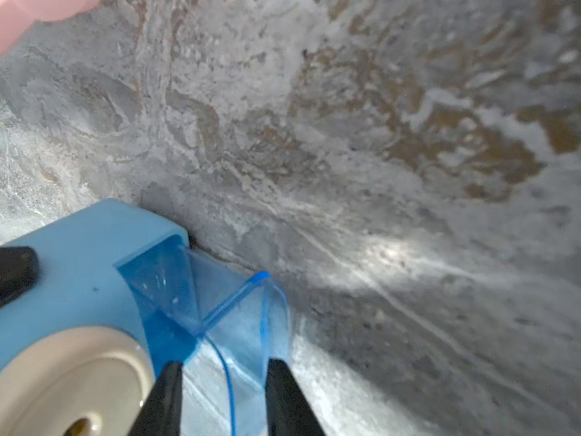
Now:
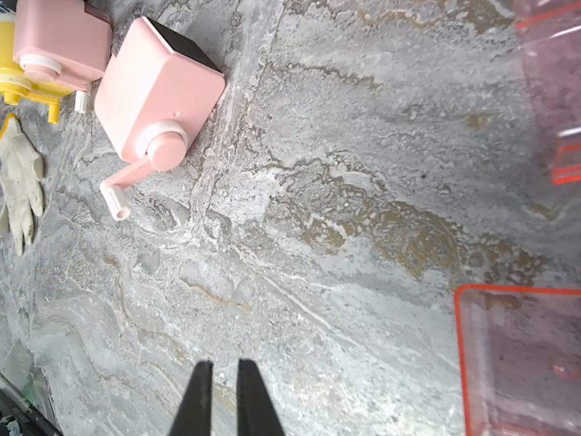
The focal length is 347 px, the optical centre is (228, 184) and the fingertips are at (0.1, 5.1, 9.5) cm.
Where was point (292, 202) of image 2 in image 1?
[366, 62]
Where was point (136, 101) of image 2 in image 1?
out of view
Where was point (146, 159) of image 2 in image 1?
out of view
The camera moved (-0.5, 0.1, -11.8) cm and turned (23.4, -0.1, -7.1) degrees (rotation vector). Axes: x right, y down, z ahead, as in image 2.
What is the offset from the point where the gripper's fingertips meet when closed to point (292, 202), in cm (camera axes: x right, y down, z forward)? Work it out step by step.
Same point in image 1: (366, 62)
Lens distortion: small
Corrected for the turn = (366, 62) rotated by (-23.4, 0.1, 7.1) degrees = (365, 225)
Disparity in x = 365 - 292 = 73 px
Pixels from centre = 365 - 228 = 137 px
Depth = (focal length * move right - pixels from centre * move ahead) / disparity = (347 * (-0.5) - 137 * (-11.8)) / 73 = (-173.5 - (-1616.6)) / 73 = 1443.1 / 73 = 19.8 cm
Right of the camera = (x - centre x) * depth / focal length = (292 - 228) * 19.8 / 347 = 3.7 cm
Down from the camera = (y - centre y) * depth / focal length = (202 - 184) * 19.8 / 347 = 1.0 cm
Offset = (right, down, depth) - fingertips = (3.7, 1.0, 19.8) - (0.1, 5.1, 9.5) = (3.6, -4.1, 10.3) cm
Would the fingertips close on that exact spot? no
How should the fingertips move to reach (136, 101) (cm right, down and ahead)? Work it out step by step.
Same point in image 1: out of view, so can't triangulate
Depth ~ 22.0 cm
Right of the camera ~ -5.8 cm
Down from the camera ~ -4.9 cm
Offset = (right, down, depth) - fingertips = (-5.8, -4.9, 22.0) - (0.1, 5.1, 9.5) = (-5.9, -10.0, 12.5) cm
Would the fingertips close on that exact spot? no
